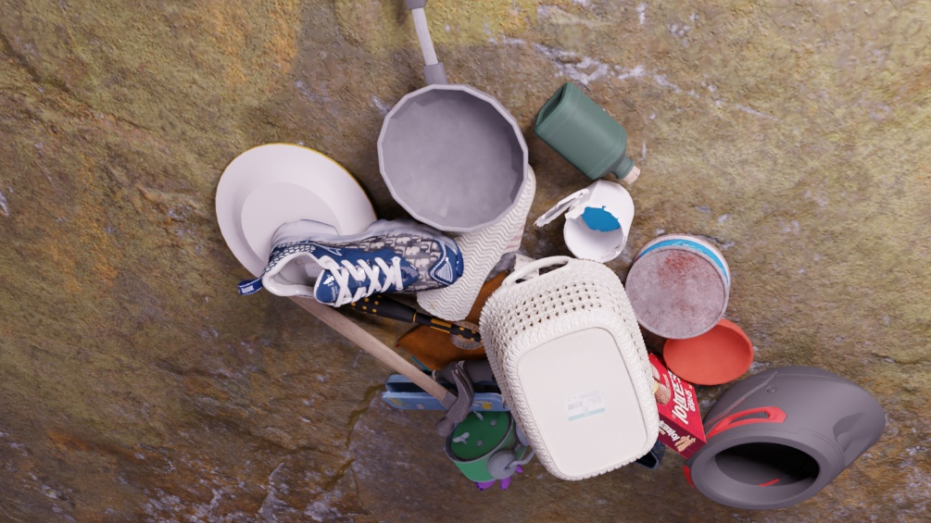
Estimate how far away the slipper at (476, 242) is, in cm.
110.0
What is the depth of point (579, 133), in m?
0.943
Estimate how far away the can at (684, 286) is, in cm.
108.9
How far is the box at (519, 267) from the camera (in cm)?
109.8
